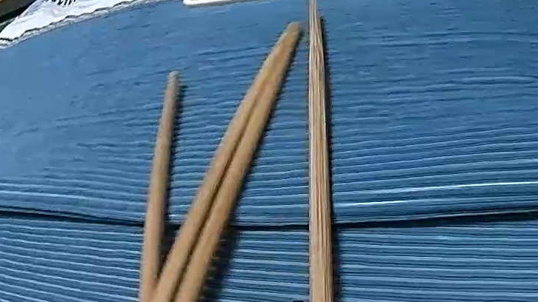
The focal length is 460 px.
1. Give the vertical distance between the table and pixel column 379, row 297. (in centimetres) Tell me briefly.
Its height is 0.0 cm.
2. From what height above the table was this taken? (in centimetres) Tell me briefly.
The camera is at 13.1 cm.
